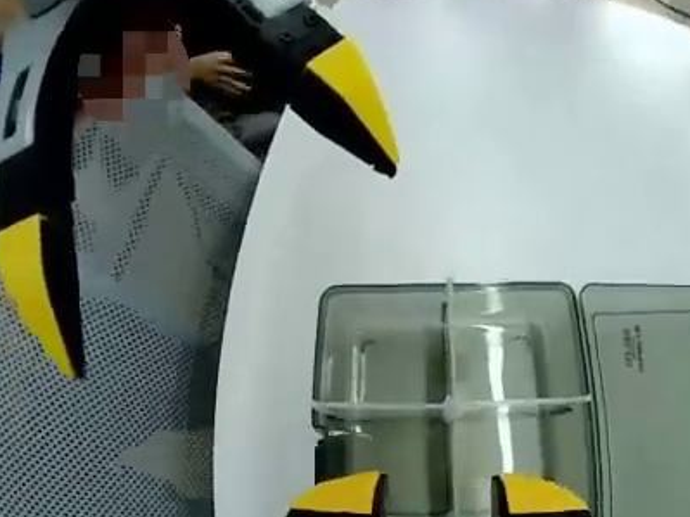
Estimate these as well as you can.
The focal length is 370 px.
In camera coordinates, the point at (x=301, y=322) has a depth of 8.4 inches.
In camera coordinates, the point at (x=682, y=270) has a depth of 6.7 inches.
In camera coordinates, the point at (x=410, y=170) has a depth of 10.0 inches.
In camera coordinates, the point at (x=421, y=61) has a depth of 13.1 inches.
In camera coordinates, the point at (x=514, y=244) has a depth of 8.2 inches.
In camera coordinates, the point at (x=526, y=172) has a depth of 9.2 inches.
